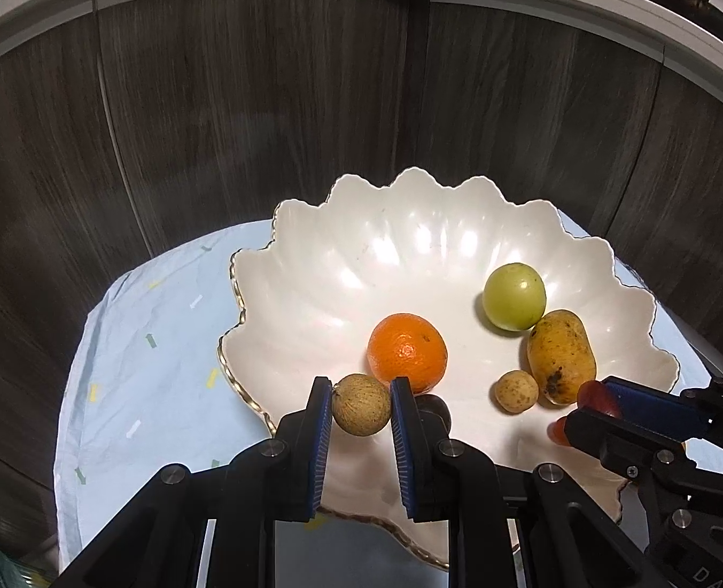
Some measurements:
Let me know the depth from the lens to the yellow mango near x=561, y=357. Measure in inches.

7

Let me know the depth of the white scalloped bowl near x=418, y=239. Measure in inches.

11

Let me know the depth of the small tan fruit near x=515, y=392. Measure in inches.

7

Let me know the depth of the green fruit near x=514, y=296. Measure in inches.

8

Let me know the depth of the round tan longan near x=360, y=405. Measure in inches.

4

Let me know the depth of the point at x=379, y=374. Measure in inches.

7

